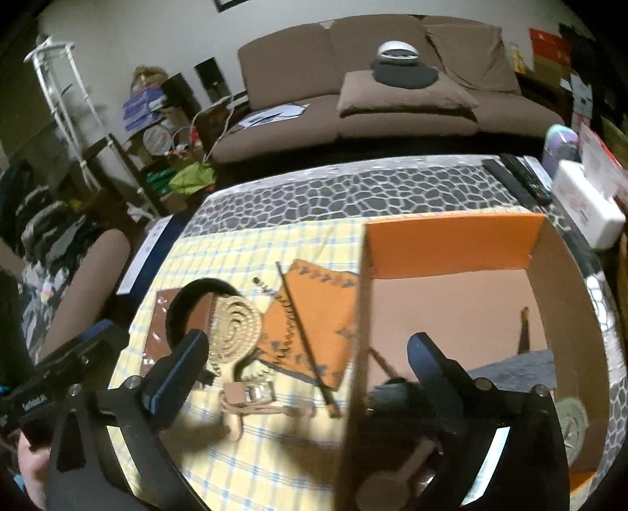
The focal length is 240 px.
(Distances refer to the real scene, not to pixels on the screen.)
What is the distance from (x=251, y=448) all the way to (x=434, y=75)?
3.849 ft

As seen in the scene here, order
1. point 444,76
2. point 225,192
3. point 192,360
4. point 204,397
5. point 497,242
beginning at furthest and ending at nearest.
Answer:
point 444,76
point 225,192
point 204,397
point 497,242
point 192,360

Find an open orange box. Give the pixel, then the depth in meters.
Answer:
(451,243), 0.240 meters

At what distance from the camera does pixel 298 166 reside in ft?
3.334

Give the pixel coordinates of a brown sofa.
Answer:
(373,49)

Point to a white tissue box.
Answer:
(585, 204)

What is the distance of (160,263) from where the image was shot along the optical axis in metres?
0.838

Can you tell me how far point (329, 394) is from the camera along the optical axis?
20.2 centimetres

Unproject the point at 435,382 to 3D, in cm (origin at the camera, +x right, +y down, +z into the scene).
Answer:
(4.9, 4.7, 7.5)

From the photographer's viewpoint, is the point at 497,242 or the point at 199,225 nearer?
the point at 497,242

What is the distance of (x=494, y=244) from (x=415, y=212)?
16.3cm

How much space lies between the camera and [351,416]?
0.466 feet

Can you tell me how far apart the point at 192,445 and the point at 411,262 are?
35.7 cm

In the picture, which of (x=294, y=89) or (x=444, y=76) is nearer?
(x=444, y=76)

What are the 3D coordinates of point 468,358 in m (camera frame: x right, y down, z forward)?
(0.172, 0.105, 0.204)

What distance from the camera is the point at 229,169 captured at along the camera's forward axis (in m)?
1.087

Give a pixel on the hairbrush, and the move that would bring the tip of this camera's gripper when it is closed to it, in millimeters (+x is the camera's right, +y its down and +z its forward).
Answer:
(236,330), offset (-90, 49, 150)

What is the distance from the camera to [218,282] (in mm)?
325

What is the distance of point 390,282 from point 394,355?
96 millimetres

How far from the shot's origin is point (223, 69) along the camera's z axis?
124.3 centimetres

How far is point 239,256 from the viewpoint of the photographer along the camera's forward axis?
410 millimetres
